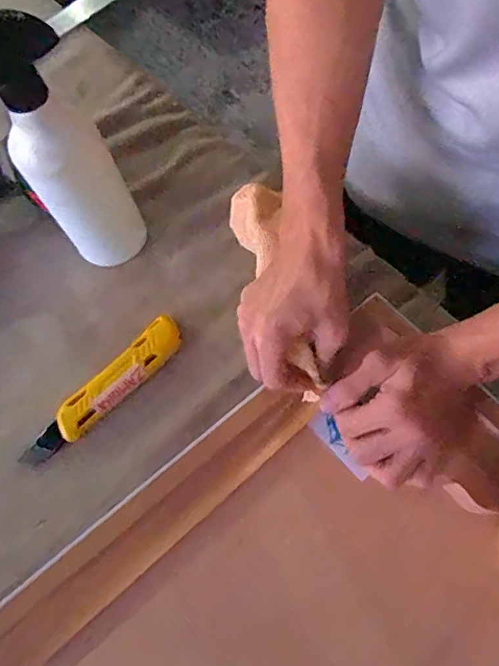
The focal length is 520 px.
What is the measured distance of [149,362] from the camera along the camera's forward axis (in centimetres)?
45.2

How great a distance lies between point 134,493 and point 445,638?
0.24 meters

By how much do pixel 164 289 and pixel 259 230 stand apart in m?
0.13

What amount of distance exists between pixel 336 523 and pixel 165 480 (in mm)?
134

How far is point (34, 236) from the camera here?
0.53 meters

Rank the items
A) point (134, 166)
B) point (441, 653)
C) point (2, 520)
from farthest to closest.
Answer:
1. point (134, 166)
2. point (2, 520)
3. point (441, 653)

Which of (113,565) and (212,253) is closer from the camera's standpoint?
(113,565)

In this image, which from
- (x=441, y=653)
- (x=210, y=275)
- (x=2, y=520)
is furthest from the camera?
(x=210, y=275)

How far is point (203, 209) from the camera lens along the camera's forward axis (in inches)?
20.97

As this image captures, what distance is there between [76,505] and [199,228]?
0.903ft

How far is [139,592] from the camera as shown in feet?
1.25

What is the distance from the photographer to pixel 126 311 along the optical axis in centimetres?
49.3

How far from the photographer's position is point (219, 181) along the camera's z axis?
1.789 ft

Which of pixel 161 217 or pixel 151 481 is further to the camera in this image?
pixel 161 217

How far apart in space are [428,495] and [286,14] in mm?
353

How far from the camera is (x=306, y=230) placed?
1.216 feet

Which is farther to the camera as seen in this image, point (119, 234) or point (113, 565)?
point (119, 234)

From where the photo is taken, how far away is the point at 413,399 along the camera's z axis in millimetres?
366

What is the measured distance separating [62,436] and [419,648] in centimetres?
30.6

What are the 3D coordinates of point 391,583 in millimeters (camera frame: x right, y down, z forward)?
(101, 177, 375)

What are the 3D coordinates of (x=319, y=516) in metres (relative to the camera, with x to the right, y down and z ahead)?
(0.053, 0.137, 0.397)

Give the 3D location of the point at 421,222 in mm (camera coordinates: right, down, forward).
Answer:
(163, -105, 485)

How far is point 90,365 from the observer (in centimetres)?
47.3
